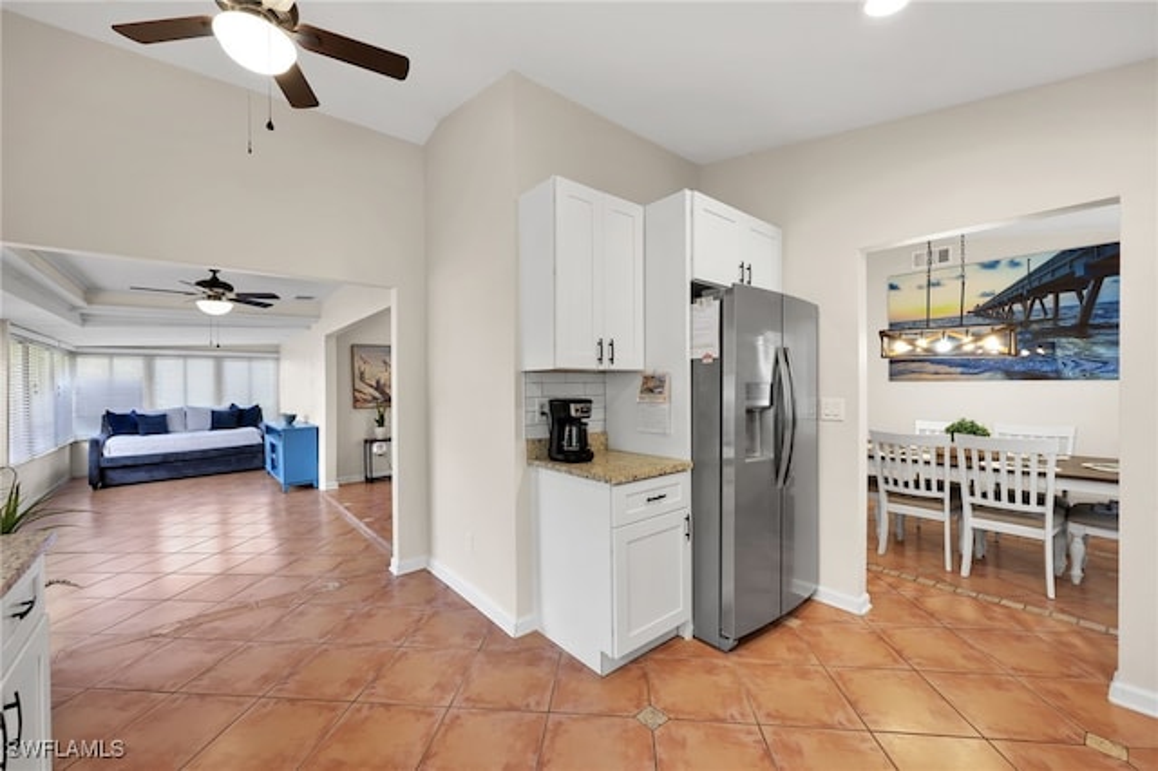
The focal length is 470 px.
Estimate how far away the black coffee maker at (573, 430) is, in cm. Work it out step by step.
Endpoints: (571, 398), (571, 463)
Actual size ~ 35.5 cm
Size in pixels = 463 - 398 = 65 px
Distance from the camera = focal length * actual size / size in pixels = 470 * 35.5 / 65 = 256.7 cm
